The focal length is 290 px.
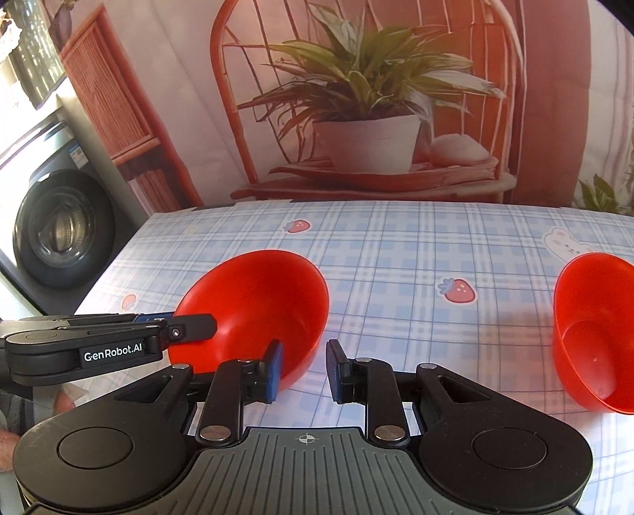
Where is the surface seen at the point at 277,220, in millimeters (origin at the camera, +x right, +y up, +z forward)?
(-32, 67, 354)

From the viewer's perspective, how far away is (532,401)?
138 millimetres

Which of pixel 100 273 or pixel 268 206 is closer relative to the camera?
pixel 268 206

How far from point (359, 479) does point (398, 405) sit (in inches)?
1.06

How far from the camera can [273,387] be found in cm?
9.3

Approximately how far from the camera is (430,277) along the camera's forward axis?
0.765 ft

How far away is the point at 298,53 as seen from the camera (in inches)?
11.52

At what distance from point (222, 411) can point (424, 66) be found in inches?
15.02

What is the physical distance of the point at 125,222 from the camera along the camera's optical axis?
47.63 inches

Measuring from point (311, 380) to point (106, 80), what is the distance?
571 mm

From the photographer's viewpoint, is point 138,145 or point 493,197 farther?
point 138,145

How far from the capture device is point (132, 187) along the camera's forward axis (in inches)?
21.94

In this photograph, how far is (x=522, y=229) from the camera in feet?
0.769

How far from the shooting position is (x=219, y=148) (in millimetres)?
442

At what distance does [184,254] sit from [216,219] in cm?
7.4

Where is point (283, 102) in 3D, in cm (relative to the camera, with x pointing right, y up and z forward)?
(-2.8, 23.7, 35.6)

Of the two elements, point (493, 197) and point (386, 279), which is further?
point (493, 197)

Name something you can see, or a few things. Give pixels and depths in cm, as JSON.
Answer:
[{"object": "washing machine", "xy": [60, 230], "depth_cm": 93.6}]
